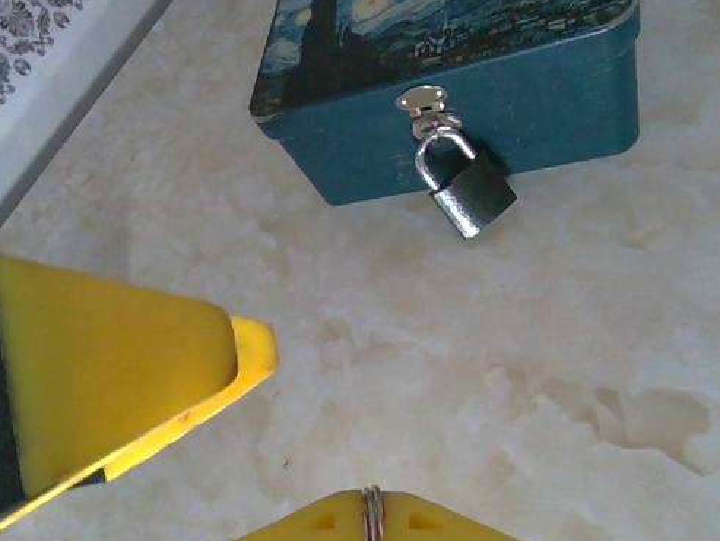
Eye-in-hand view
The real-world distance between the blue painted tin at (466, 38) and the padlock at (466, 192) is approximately 65 mm.
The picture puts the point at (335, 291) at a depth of 303 mm.
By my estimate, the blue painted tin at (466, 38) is 241 mm from the camera.
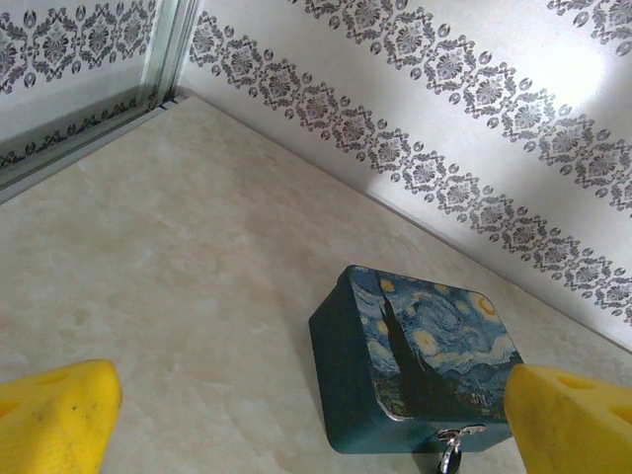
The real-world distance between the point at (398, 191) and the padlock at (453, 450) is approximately 375 mm.
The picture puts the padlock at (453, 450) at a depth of 292 mm.
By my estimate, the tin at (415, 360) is 286 mm from the camera.
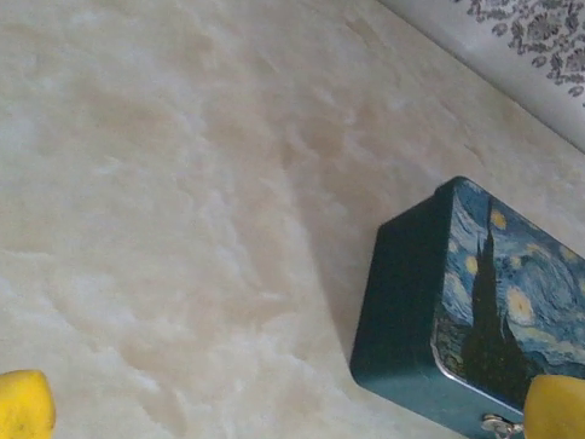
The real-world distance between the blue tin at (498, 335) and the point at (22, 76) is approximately 300 mm.
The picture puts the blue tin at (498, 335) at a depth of 260 mm.
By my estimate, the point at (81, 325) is 227 mm from the camera.
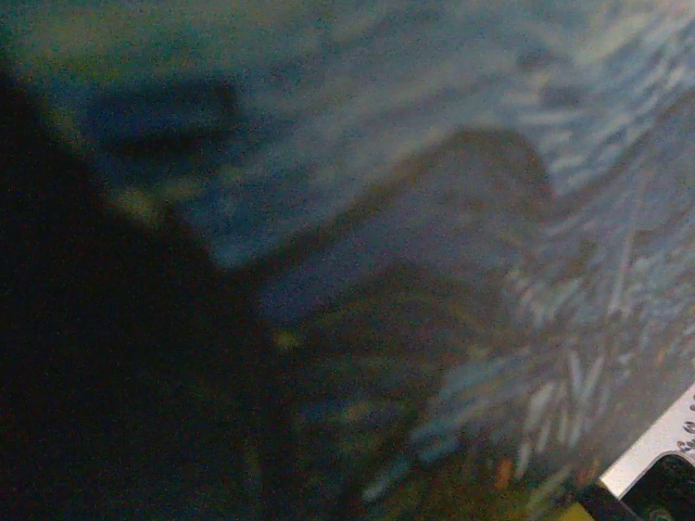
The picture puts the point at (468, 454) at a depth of 73 mm.
